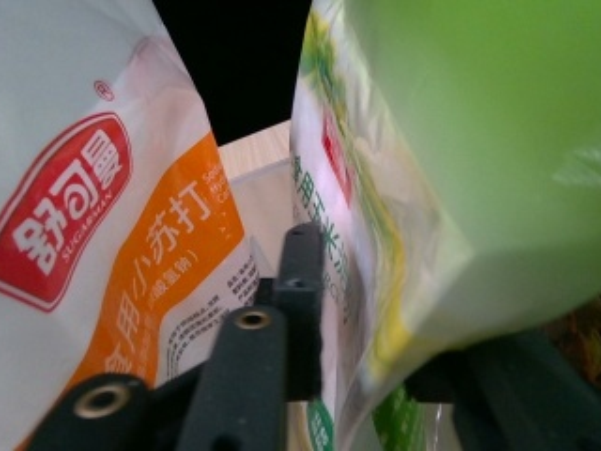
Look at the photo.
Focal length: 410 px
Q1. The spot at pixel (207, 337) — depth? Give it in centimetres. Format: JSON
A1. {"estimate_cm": 14.5}

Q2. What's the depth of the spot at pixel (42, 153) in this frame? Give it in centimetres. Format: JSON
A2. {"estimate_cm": 7.5}

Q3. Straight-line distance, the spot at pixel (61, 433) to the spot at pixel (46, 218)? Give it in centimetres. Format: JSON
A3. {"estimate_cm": 3.8}

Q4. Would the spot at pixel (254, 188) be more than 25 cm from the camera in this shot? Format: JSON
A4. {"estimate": false}

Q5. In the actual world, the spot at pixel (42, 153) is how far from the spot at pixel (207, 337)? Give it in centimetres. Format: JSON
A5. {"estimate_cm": 8.9}

